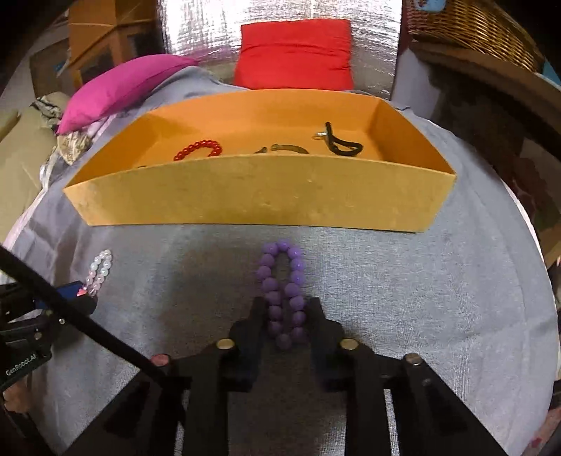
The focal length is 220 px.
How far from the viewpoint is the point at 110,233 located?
17.2 centimetres

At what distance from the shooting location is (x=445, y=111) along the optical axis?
0.58 metres

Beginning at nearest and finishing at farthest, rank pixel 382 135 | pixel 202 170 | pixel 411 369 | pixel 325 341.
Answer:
1. pixel 411 369
2. pixel 325 341
3. pixel 202 170
4. pixel 382 135

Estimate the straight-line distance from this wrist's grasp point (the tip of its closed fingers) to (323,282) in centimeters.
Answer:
2.9

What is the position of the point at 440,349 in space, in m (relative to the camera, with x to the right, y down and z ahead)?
(0.103, 0.067, 0.103)

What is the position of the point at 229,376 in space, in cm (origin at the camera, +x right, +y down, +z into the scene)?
(-2.0, 4.6, 6.6)

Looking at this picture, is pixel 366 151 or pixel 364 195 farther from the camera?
pixel 366 151

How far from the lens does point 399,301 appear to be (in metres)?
0.13

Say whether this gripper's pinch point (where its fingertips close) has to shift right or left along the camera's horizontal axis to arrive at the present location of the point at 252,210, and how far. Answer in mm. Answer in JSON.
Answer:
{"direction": "left", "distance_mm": 24}

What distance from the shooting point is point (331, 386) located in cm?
6.5

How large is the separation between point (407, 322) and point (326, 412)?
0.249 ft

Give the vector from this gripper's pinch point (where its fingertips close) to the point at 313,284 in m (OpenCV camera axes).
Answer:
(0.018, -0.013, 0.007)

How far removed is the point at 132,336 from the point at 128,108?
597 millimetres

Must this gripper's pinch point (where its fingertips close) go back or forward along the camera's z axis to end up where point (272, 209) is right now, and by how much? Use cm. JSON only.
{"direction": "forward", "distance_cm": 2.0}

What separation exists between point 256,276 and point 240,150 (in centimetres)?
17.2

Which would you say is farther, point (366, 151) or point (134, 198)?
point (366, 151)

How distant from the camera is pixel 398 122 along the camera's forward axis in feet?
0.61

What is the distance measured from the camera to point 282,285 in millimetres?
136

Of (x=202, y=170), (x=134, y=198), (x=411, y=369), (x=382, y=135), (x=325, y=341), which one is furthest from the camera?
(x=382, y=135)

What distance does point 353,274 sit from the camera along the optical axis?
140mm

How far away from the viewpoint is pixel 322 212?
0.15 metres

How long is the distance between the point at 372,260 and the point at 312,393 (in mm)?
98

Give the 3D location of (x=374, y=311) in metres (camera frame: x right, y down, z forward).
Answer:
(0.057, 0.040, 0.124)

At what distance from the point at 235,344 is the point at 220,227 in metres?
0.11

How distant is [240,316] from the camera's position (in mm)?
124

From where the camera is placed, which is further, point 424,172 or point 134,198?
point 134,198
